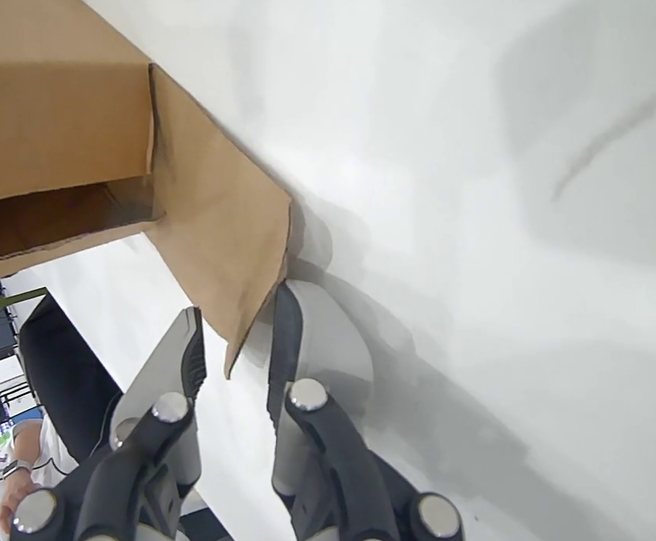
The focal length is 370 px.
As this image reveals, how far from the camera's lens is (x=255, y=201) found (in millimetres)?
111

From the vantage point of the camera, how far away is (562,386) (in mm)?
76

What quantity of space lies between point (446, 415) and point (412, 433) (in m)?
0.01

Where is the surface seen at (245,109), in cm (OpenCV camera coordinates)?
(-2.4, -4.7, 10.7)

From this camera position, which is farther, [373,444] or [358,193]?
[373,444]

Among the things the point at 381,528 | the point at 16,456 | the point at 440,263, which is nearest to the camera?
the point at 381,528

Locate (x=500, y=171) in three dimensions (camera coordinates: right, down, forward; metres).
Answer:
(0.030, -0.017, 0.073)

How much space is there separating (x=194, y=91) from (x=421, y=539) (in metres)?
0.14

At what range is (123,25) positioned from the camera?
133mm

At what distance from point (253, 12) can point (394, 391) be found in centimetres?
10.6

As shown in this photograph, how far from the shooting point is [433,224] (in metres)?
0.08

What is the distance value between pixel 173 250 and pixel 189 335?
65 millimetres

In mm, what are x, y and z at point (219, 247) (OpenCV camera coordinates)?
(-39, -9, 127)

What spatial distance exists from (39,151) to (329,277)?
0.10 m

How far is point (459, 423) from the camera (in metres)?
0.09

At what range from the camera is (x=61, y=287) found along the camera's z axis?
1.207ft

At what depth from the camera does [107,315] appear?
0.909 feet

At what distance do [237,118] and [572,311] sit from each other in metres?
0.10

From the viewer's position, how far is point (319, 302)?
0.330 ft

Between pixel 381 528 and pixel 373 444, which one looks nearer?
pixel 381 528

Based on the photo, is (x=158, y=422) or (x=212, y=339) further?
(x=212, y=339)

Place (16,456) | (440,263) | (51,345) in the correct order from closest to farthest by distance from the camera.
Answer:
(440,263)
(51,345)
(16,456)

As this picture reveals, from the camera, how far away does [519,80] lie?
0.07 m
